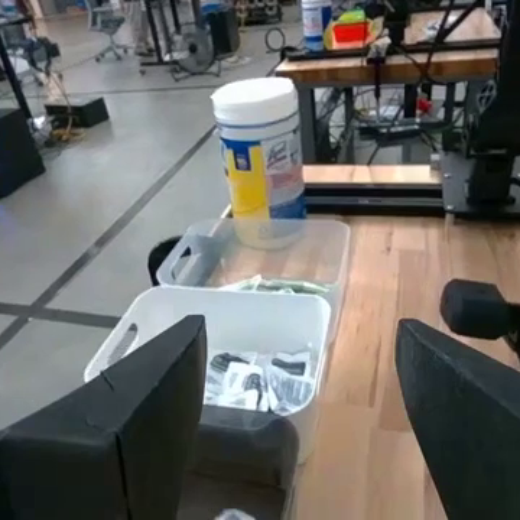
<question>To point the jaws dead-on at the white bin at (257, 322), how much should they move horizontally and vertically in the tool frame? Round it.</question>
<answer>2 cm to the left, 16 cm down</answer>
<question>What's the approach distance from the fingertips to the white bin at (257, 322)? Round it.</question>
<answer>32 cm</answer>
